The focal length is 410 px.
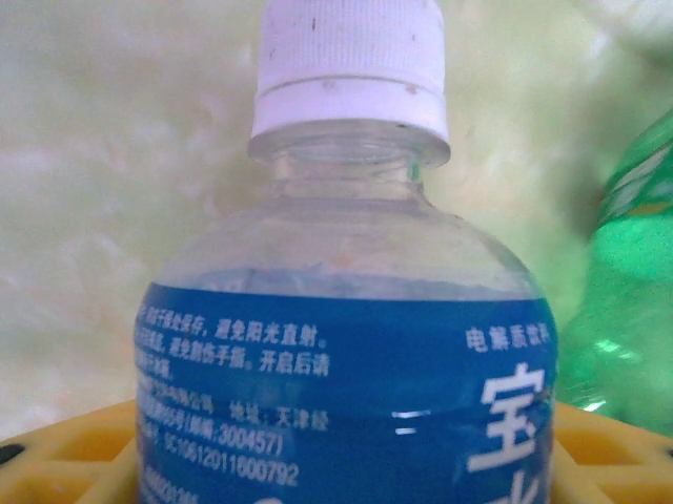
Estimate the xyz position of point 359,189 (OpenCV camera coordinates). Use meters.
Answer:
(0.004, -0.010, 0.068)

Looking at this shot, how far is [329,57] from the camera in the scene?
63 mm

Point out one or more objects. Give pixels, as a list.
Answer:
- clear blue-label bottle (347, 348)

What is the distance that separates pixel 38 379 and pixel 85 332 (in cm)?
1.9

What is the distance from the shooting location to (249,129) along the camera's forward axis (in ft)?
0.49

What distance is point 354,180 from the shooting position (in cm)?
6.8

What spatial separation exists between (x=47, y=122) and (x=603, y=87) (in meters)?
0.22

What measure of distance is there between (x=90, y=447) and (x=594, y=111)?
0.21 meters

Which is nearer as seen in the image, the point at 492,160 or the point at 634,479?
the point at 634,479

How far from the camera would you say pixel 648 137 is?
0.16 m

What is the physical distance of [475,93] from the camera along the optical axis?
0.17m

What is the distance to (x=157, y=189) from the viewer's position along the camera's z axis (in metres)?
0.14

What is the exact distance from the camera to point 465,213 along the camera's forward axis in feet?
0.53

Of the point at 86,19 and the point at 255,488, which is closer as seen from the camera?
the point at 255,488

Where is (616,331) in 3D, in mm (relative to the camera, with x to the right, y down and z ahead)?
(88, 25, 129)

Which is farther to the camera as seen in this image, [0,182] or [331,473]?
[0,182]

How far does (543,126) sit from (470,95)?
0.114 ft

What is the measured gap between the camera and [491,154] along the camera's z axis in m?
0.17
